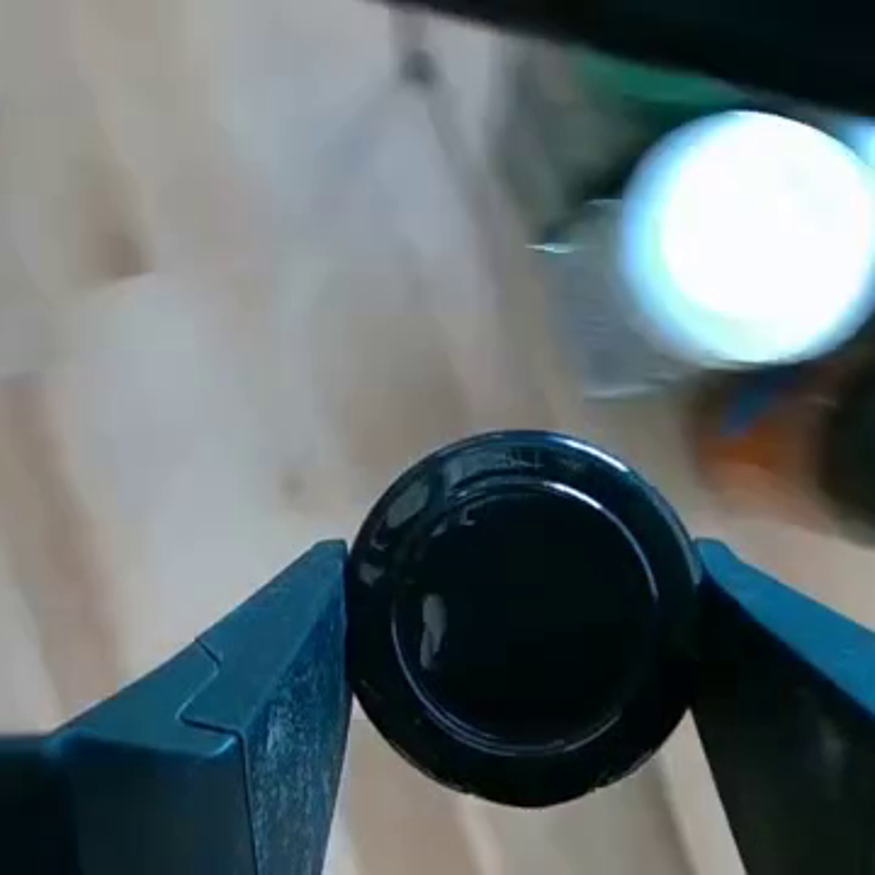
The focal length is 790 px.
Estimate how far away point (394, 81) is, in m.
0.290
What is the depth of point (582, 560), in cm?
9.5
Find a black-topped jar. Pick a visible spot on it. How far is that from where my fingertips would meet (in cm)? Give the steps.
Where the fingertips would meet: at (516, 577), depth ≈ 10.9 cm
Black-topped jar: at (518, 606), depth ≈ 9.4 cm
Ahead = object depth - fingertip depth = 9.4 - 10.9 = -1.5 cm
Right of the fingertips ≈ -0.1 cm
Down from the fingertips ≈ 0.1 cm
Distance = √(ahead² + right² + down²) = √((-1.5)² + (-0.1)² + 0.1²) = 1.5 cm
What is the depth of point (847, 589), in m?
0.251
